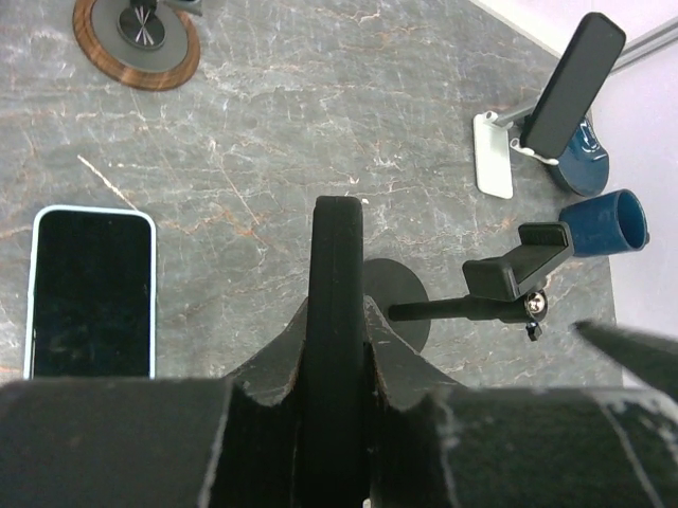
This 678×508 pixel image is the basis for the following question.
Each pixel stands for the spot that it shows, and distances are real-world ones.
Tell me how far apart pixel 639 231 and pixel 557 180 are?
0.13 metres

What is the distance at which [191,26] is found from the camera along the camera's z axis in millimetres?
359

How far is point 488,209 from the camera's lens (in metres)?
0.54

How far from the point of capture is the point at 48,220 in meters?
0.28

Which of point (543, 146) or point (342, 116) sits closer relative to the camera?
point (342, 116)

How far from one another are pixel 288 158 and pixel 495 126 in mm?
315

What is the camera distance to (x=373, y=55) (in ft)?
1.57

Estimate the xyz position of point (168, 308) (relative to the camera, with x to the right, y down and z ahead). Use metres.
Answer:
(-0.135, 0.041, 0.318)

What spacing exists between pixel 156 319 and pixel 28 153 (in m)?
0.14

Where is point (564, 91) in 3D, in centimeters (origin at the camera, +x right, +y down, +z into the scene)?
(24.4, -18.3, 45.8)

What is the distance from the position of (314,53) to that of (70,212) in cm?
28.3

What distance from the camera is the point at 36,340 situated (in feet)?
0.86

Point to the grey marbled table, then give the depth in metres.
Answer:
(266, 127), 0.389 metres

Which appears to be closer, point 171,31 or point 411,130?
point 171,31

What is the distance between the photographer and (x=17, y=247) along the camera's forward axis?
274 mm

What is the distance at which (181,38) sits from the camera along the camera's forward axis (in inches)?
13.77

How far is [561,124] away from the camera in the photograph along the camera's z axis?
1.581 feet

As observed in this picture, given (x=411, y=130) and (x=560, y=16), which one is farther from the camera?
(x=560, y=16)
